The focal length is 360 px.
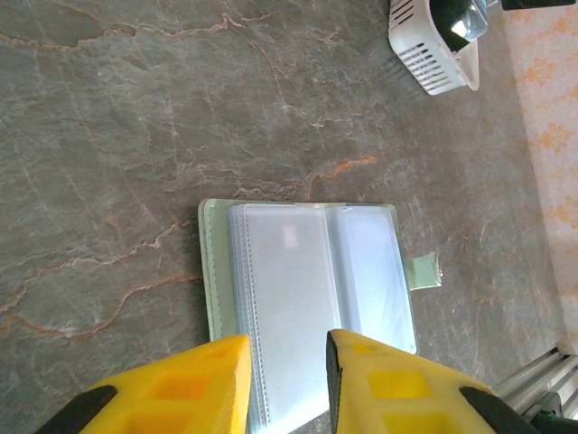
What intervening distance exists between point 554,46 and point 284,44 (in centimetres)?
73.9

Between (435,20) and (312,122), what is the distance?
0.605 ft

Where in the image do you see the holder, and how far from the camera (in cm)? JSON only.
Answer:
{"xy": [307, 271], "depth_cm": 17.0}

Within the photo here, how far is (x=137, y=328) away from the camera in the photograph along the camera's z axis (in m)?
0.124

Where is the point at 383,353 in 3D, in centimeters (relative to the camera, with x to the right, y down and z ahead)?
(2.1, 2.9, 7.6)

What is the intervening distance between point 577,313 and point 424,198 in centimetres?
52.7

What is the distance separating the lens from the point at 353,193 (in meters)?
0.230

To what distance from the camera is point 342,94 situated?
0.797 feet

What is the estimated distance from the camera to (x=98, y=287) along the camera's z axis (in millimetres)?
118

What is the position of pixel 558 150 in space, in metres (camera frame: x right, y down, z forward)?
(0.512, -0.126, 0.657)

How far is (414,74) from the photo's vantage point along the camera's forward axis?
1.071ft

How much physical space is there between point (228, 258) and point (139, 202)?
1.57 inches

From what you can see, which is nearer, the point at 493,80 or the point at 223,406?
the point at 223,406

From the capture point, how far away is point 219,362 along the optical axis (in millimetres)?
74

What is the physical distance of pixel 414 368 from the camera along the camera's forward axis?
6.9cm

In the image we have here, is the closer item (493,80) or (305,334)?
(305,334)

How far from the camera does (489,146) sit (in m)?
0.466

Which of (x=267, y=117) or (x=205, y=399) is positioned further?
(x=267, y=117)
